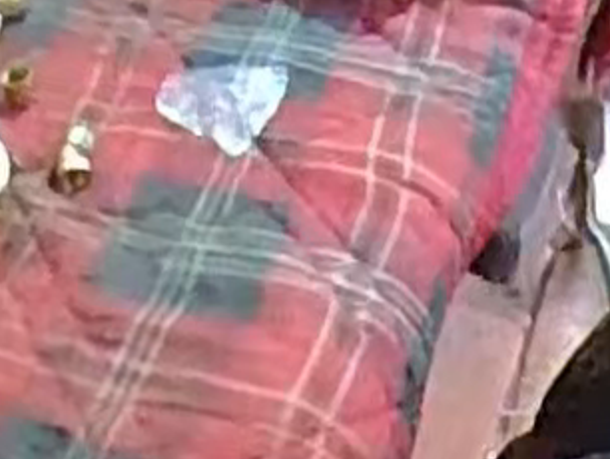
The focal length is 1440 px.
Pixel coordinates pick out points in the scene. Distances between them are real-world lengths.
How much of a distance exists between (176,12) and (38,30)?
0.184 feet

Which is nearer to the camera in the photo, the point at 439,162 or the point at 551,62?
the point at 439,162

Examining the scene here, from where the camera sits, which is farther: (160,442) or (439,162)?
(439,162)

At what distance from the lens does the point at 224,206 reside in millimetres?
500

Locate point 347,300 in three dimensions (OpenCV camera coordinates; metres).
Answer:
(0.014, 0.023, 0.474)

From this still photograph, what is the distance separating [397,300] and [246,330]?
0.203 feet

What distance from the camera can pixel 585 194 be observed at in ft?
4.168

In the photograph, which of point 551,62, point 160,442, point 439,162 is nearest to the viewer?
point 160,442

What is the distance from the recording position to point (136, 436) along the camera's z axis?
42.8cm

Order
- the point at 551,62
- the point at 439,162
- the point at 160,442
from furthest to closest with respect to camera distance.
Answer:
1. the point at 551,62
2. the point at 439,162
3. the point at 160,442

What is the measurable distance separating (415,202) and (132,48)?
136 millimetres

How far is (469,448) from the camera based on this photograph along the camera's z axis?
1057mm

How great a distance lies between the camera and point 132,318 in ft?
1.513

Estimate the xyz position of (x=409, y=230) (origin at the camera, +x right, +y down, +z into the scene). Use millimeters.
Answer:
(36, 0, 501)

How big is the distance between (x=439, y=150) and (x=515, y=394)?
1.929 ft

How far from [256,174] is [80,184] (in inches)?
2.44

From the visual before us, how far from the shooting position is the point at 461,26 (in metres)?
0.594

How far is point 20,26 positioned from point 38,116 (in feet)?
0.167

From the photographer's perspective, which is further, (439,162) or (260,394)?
(439,162)

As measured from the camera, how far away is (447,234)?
0.509 metres

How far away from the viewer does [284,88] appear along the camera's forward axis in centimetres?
55.0

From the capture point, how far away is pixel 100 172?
50.6 cm

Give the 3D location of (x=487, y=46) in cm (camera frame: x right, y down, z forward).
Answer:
(7.5, -7.5, 58.7)
